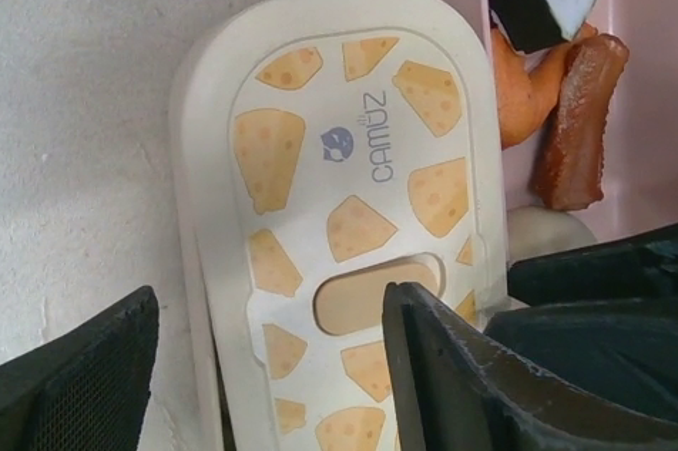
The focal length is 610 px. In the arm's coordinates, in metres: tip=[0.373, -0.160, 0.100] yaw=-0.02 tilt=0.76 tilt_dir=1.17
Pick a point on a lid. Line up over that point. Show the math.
Lid: at (336, 101)
Going straight down, the gripper lands at: (249, 259)
Gap right in the image ≈ 0.027 m
Gap up in the image ≈ 0.046 m
Image right, in the arm's axes = (cos(yaw), sin(yaw)) = (cos(-0.02), sin(-0.02)) = (1.000, -0.020)
Image up, in the arm's axes = (-sin(yaw), cos(yaw)) = (0.020, 1.000)
Move = gap right * image right + gap up * image up = 0.027 * (1.000, -0.020) + 0.046 * (0.020, 1.000) = (0.028, 0.045) m
Target = tip + move = (0.373, -0.160) + (0.028, 0.045) = (0.401, -0.115) m
Length of the move = sqrt(0.028^2 + 0.045^2) = 0.053 m
Lined up before moving (within 0.02 m)? 0.053 >= 0.02, so no
